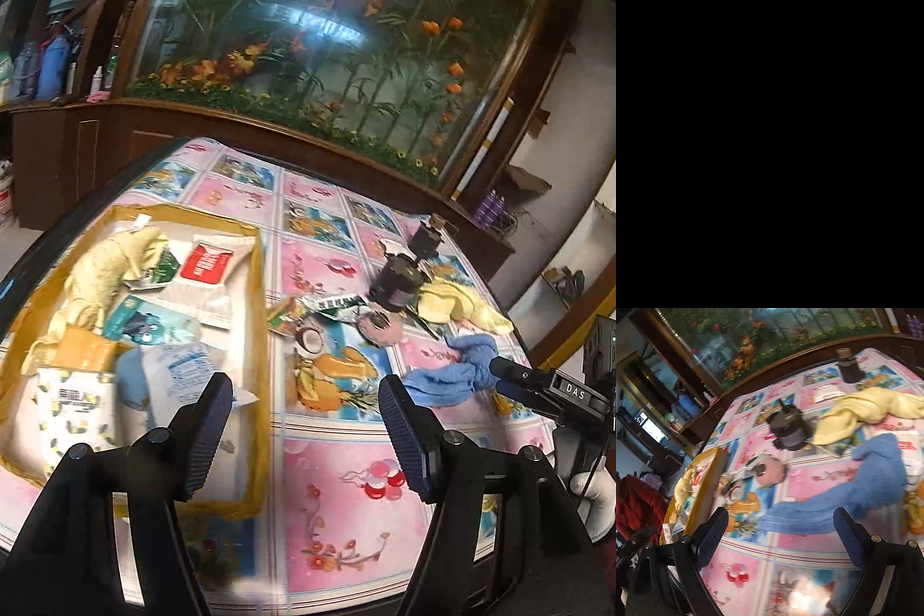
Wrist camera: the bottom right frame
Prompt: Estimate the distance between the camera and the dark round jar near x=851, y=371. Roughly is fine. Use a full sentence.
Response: The camera is 268 millimeters from the dark round jar near x=851, y=371.

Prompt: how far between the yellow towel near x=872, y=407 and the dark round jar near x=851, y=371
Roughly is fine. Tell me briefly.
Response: About 188 millimeters, straight-line.

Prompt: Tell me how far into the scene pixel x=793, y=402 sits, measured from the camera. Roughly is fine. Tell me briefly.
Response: Depth: 375 millimeters.

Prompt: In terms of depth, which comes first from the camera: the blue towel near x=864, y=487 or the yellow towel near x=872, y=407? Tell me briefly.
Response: Pretty sure it's the blue towel.

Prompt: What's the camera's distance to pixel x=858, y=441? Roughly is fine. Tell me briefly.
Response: I'd estimate 193 millimeters.

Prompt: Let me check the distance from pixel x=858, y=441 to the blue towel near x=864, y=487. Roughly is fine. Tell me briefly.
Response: Roughly 101 millimeters.

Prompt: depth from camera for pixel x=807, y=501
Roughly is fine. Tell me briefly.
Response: Around 176 millimeters.

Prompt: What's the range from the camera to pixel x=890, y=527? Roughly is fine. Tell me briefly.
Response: Somewhere near 104 millimeters.

